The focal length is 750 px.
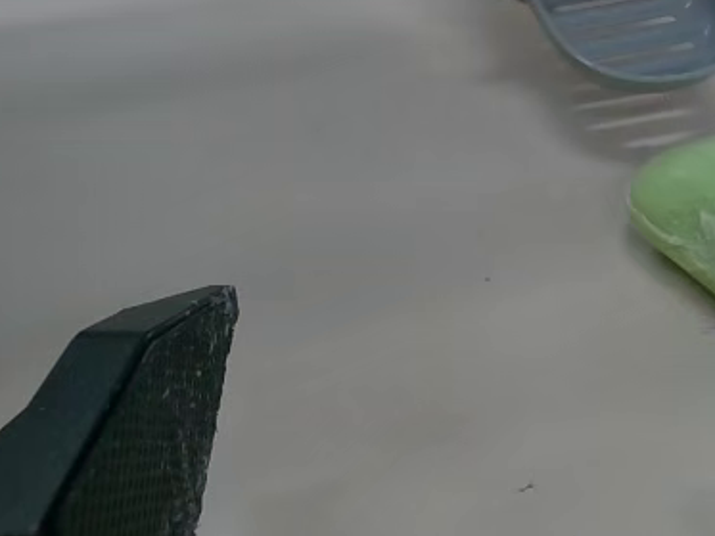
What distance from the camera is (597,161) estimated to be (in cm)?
20.3

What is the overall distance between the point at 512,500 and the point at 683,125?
13.7 cm

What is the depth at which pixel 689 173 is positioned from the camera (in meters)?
0.167

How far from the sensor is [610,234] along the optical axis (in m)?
0.183

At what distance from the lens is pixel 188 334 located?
0.088 m

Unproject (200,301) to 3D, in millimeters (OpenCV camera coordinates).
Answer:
(-19, 4, 95)

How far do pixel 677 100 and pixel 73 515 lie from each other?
8.39 inches

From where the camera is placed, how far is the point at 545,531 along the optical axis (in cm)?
12.4

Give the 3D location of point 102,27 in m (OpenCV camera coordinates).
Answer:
(-0.091, -0.086, 0.273)

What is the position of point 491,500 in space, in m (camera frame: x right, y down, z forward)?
(0.024, 0.041, 0.129)

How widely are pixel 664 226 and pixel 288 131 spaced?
109 mm

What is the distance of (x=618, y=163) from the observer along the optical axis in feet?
0.663

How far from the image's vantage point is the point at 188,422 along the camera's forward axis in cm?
8.7

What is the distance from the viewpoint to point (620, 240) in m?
0.181

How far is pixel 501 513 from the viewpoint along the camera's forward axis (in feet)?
0.418
